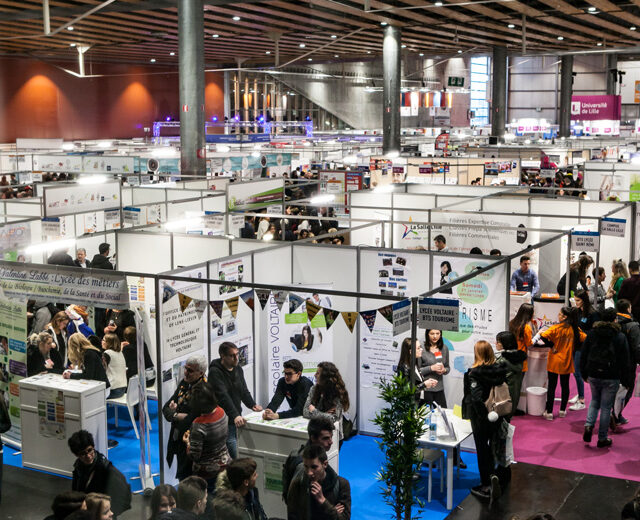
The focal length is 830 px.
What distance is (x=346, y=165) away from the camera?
77.8ft

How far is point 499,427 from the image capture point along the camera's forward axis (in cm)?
724

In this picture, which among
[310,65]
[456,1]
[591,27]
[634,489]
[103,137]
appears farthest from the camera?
[310,65]

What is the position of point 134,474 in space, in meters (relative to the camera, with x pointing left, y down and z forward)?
(1.70, 1.97, 7.61)

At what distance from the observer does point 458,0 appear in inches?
763

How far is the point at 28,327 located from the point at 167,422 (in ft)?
6.30

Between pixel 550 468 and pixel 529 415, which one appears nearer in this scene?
pixel 550 468

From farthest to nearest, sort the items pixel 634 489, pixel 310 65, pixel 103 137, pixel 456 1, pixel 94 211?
pixel 310 65
pixel 103 137
pixel 456 1
pixel 94 211
pixel 634 489

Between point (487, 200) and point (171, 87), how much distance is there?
31.0 m

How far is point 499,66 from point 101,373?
29.2 metres

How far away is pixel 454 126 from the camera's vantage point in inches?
2205

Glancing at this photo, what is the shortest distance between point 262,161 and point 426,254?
42.3 ft

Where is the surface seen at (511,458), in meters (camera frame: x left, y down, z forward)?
(-1.74, 1.81, 7.56)

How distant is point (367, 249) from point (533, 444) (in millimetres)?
2705

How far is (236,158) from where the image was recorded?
21.7m

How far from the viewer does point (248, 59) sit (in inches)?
1580

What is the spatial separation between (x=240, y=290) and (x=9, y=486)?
2.68 metres

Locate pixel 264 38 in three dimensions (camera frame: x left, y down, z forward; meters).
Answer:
(1.91, -7.63, 28.59)

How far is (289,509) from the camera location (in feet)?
19.0

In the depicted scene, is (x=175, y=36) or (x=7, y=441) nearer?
(x=7, y=441)

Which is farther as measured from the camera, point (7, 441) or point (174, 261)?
point (174, 261)

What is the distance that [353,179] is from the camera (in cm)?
1892

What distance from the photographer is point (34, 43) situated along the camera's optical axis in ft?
96.2
